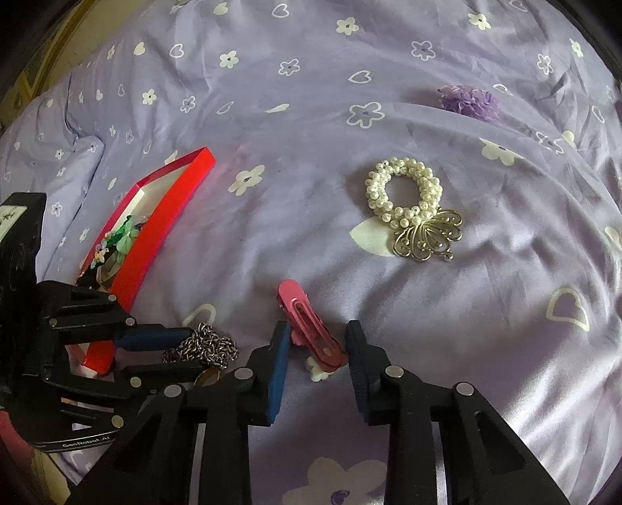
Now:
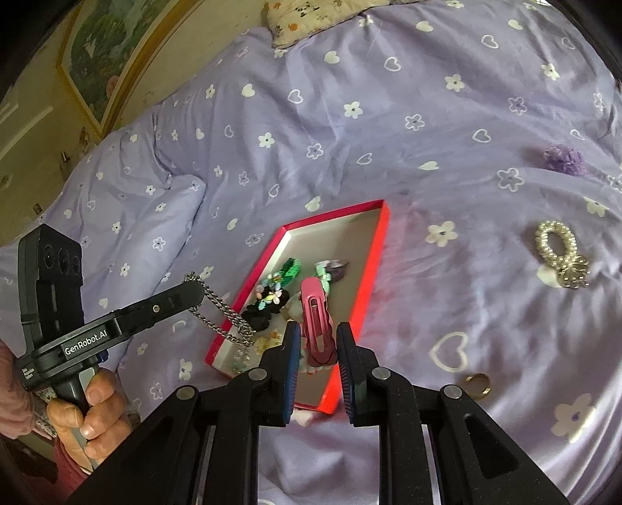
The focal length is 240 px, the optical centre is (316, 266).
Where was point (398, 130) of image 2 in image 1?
[270, 76]
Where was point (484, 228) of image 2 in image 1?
[298, 170]
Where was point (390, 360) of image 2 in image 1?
hidden
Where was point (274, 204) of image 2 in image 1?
[144, 161]
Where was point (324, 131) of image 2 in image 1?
[199, 84]
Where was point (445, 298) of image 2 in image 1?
[213, 258]
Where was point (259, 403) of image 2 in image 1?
on the gripper
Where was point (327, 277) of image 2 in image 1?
[134, 233]
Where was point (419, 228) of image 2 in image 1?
[231, 175]
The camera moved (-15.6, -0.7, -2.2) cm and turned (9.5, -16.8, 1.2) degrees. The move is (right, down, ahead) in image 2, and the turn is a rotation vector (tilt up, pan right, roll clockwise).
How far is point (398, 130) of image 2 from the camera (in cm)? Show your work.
In image 1: (270, 76)
Lens distortion: too large to triangulate
Estimated depth ≈ 42.5 cm
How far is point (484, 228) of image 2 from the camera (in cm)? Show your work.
In image 1: (298, 170)
Lens distortion: too large to triangulate
Estimated depth ≈ 23.1 cm
